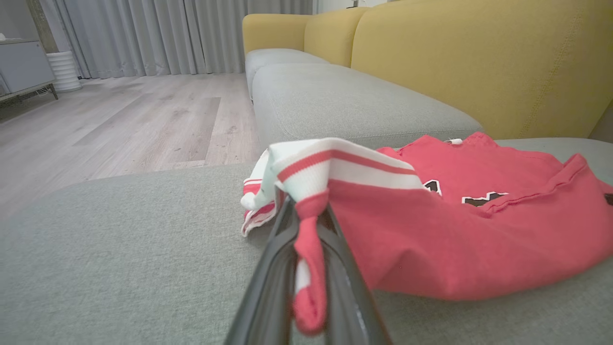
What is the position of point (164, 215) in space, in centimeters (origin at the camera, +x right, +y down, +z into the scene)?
(-13.3, 3.1, 21.9)

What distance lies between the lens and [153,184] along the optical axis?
27.4 cm

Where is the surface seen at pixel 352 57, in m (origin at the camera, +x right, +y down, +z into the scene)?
(0.284, -0.760, 1.403)

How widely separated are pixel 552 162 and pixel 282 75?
0.88 metres

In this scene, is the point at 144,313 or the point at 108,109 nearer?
the point at 144,313

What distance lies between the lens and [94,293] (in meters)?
0.15

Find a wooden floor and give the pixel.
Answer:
(120, 120)

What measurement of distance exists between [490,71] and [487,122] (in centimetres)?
13.6

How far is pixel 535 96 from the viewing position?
1.734 feet

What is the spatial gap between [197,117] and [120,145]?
1.671ft

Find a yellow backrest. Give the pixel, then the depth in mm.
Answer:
[479,63], 637 mm

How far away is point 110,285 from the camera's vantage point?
0.15 meters

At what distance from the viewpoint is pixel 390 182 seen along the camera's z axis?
121 millimetres

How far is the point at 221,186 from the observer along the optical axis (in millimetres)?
265

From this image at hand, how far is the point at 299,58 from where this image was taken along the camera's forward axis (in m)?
1.56

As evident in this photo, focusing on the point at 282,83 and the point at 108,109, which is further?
the point at 108,109

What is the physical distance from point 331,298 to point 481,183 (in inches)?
10.35

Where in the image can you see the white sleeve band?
[345,168]

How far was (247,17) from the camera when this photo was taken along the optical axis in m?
2.28

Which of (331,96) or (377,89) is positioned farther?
(377,89)
